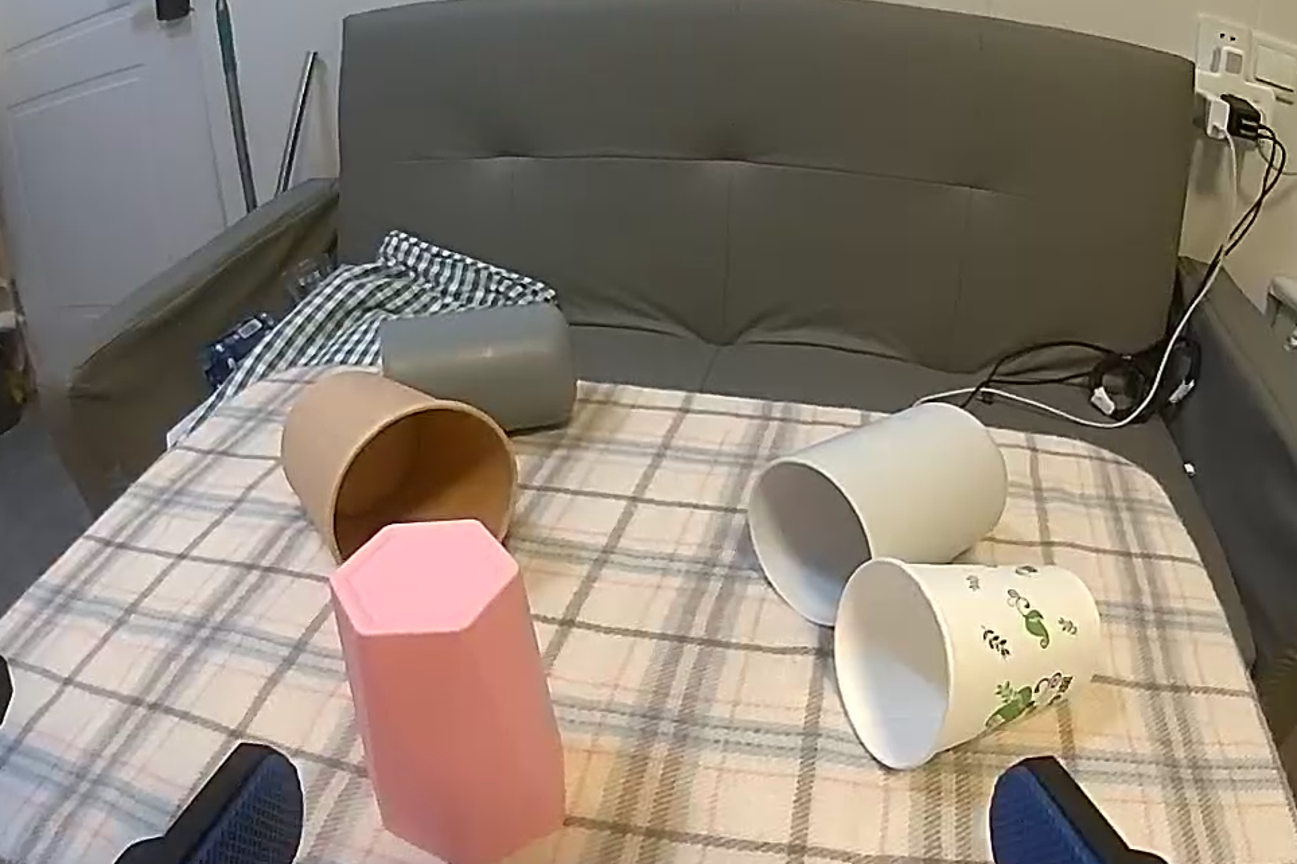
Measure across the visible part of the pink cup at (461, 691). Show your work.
Physical span: about 5.4 cm
Opposite edges: (355, 714), (542, 674)
Span in the image = sqrt((542 - 355)^2 + (714 - 674)^2) = 191 px
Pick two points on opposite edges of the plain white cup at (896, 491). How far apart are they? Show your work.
Physical span: about 11.6 cm
Opposite edges: (760, 564), (993, 440)
Span in the image = sqrt((993 - 760)^2 + (564 - 440)^2) = 264 px
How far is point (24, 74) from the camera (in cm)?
120.2
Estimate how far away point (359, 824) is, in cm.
25.4
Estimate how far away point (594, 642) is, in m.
0.329
